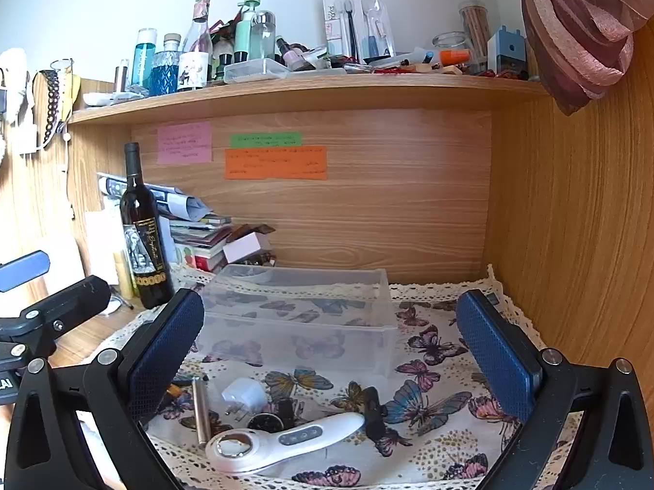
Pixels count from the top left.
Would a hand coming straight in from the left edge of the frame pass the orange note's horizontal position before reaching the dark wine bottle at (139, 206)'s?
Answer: No.
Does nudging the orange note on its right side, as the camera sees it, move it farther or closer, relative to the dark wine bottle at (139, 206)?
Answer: Closer.
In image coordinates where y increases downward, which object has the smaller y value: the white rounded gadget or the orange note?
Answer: The orange note.
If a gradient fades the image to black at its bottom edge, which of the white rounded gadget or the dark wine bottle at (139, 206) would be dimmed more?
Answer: The white rounded gadget.
